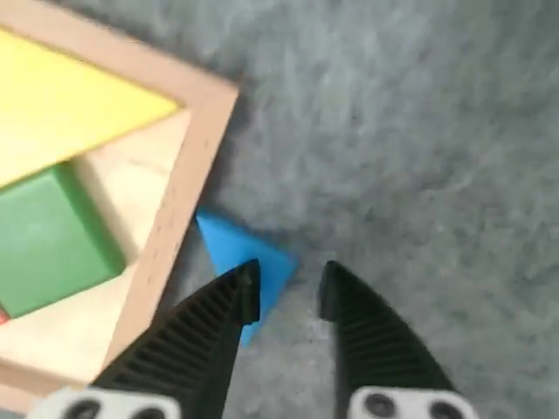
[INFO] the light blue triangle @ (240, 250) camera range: 12.0 cm
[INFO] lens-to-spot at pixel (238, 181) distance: 11.8 cm
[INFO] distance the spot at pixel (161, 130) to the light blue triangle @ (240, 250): 4.2 cm
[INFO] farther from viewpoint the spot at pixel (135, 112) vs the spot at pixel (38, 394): The spot at pixel (38, 394)
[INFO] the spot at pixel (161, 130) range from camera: 11.1 cm
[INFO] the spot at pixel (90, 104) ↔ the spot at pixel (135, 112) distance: 1.2 cm
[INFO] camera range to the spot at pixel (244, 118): 11.3 cm
